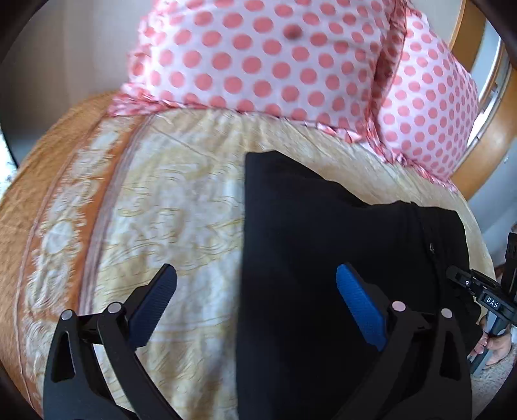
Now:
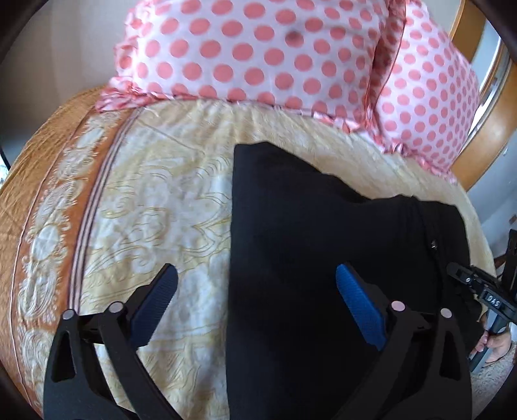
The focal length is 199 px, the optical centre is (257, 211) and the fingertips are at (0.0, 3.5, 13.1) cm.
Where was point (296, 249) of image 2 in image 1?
[302, 247]
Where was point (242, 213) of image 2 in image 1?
[253, 215]
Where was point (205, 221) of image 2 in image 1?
[218, 222]
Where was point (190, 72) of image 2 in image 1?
[201, 82]
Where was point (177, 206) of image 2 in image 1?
[191, 208]
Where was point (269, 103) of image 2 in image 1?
[276, 115]
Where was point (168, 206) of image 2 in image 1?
[183, 208]
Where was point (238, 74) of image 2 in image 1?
[247, 86]
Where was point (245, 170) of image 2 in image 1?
[255, 176]
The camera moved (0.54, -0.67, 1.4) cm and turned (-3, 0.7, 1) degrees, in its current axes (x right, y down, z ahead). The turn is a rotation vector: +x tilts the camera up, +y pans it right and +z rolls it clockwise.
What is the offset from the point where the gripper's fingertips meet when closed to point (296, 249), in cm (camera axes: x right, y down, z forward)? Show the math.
In image 1: (302, 247)
Lens distortion: small
Without the rotation = (302, 247) rotated by (3, -0.7, -1) degrees = (300, 235)
Disparity in y = 235 - 249 = -14 px
Pixels from centre = 235 - 211 = 24 px
Depth = (focal length * move down - pixels from centre * move ahead) / disparity = (199 * (-0.67) - 24 * 1.4) / (-14) = (-133.33 - 33.6) / (-14) = -166.93 / (-14) = 11.9 cm
Right of the camera = (x - centre x) * depth / focal length = (296 - 257) * 11.9 / 199 = 2.3 cm
Down from the camera = (y - centre y) * depth / focal length = (249 - 211) * 11.9 / 199 = 2.3 cm
Offset = (right, down, depth) - fingertips = (2.3, 2.3, 11.9) - (0.0, 3.5, 13.1) = (2.3, -1.2, -1.2) cm
Between the fingers? maybe
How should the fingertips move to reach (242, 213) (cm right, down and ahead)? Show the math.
In image 1: (253, 215)
Lens distortion: small
Without the rotation = (253, 215) rotated by (3, -0.7, -1) degrees = (251, 205)
Disparity in x = 251 - 242 = 9 px, too small to triangulate
Depth by eye ~ 13.8 cm
Right of the camera = (x - centre x) * depth / focal length = (242 - 257) * 13.8 / 199 = -1.0 cm
Down from the camera = (y - centre y) * depth / focal length = (213 - 211) * 13.8 / 199 = 0.1 cm
Offset = (right, down, depth) - fingertips = (-1.0, 0.1, 13.8) - (0.0, 3.5, 13.1) = (-1.0, -3.4, 0.7) cm
Between the fingers? no
